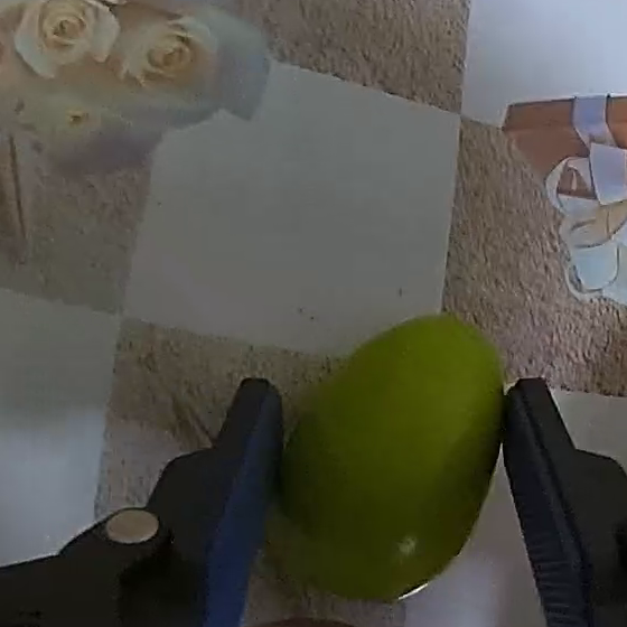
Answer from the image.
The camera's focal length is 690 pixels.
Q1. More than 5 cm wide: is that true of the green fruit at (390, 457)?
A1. No.

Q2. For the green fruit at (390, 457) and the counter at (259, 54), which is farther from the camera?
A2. The counter.

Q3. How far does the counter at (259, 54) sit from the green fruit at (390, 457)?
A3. 9.2 cm.

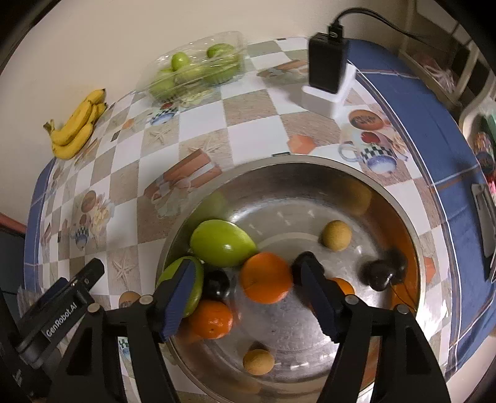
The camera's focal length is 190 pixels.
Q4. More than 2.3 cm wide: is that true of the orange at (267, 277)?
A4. Yes.

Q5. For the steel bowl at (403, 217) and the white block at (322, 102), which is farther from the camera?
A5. The white block.

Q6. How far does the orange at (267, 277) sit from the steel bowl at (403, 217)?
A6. 12.6 cm.

